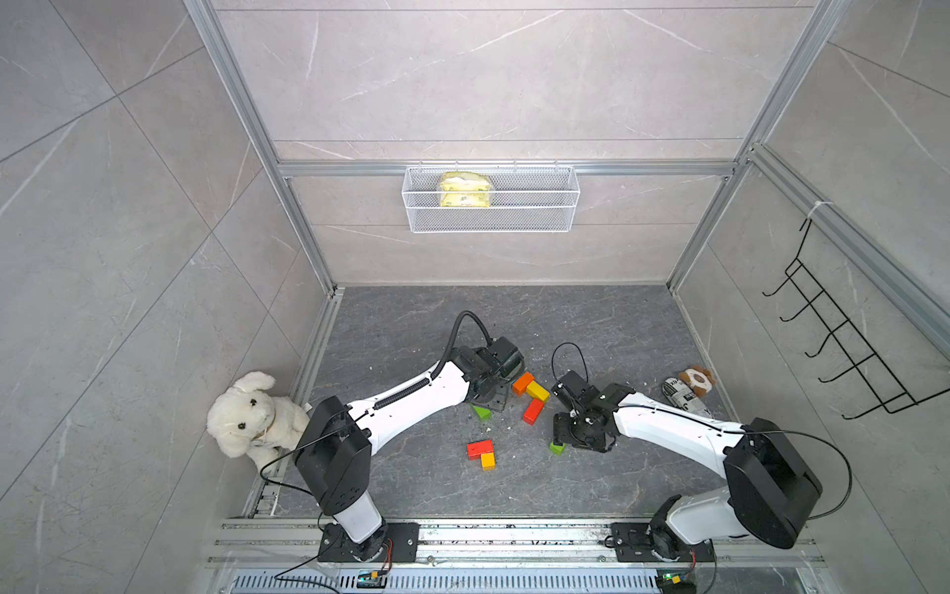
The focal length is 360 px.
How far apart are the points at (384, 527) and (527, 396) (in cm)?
46.2
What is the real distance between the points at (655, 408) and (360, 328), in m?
0.865
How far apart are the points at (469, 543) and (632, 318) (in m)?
0.792
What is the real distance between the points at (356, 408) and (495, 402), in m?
0.339
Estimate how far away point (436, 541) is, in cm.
76.6
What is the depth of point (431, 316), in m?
1.155
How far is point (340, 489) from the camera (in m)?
0.440
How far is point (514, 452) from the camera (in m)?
0.876
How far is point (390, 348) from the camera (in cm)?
107.1
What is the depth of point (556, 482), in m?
0.834
